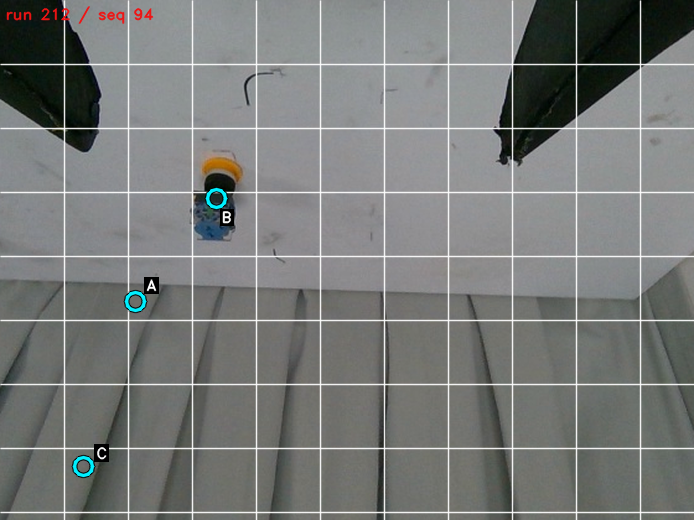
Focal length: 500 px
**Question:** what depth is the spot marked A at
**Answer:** 681 millimetres

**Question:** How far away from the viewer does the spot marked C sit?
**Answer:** 538 millimetres

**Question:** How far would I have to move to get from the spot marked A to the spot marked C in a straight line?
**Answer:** 221 millimetres

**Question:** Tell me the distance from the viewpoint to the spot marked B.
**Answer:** 455 millimetres

